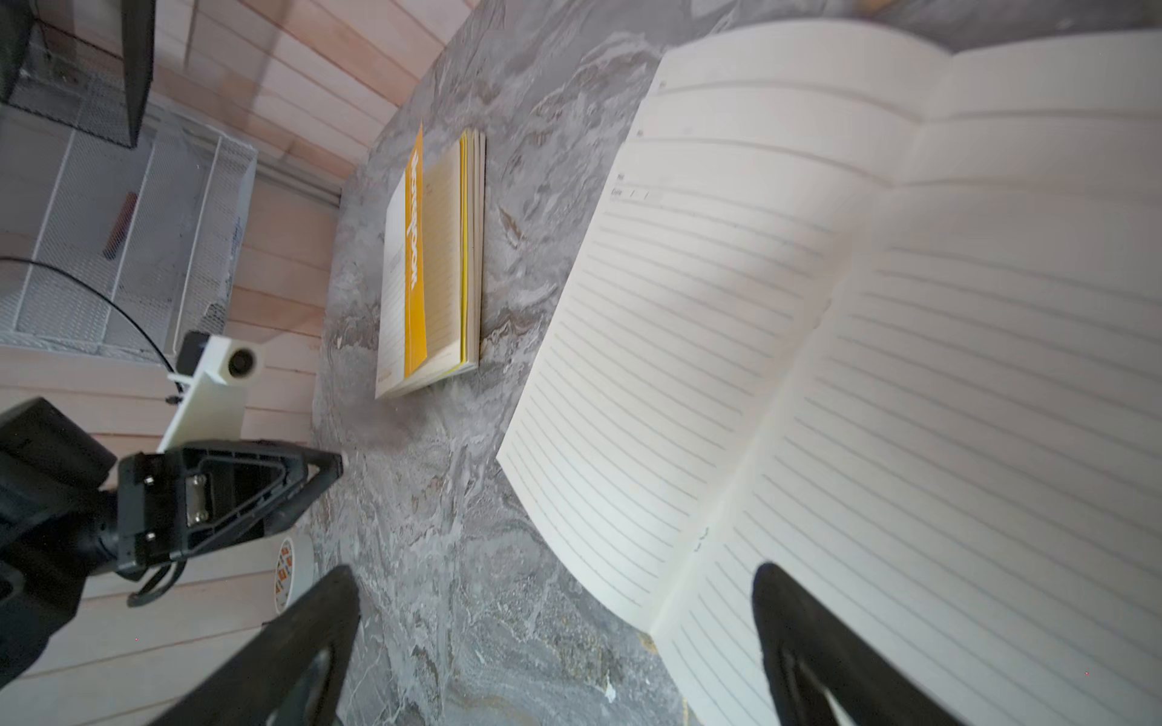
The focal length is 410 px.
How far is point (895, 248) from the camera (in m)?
0.15
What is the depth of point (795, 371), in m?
0.17
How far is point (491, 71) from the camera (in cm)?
40.3
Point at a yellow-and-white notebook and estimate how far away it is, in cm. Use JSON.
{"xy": [434, 264], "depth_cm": 36.4}
